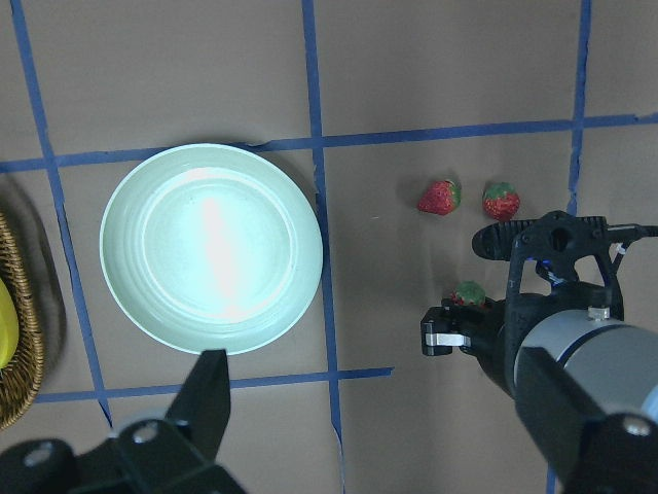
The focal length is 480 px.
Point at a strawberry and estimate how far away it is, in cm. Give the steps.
Location: (501, 201)
Edge pixels: (488, 188), (513, 214)
Span in pixels = √((513 − 488)² + (214 − 188)²) = 36 px
Real span ≈ 3.2 cm
Distance = focal length × real span ÷ span in pixels = 480 × 3.2 ÷ 36 = 42.7 cm
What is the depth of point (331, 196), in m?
0.45
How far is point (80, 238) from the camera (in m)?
0.45
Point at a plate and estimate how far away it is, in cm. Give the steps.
Location: (211, 242)
Edge pixels: (100, 249), (322, 249)
Span in pixels = 322 − 100 = 222 px
Real span ≈ 19.7 cm
Distance = focal length × real span ÷ span in pixels = 480 × 19.7 ÷ 222 = 42.6 cm
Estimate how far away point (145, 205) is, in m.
0.43
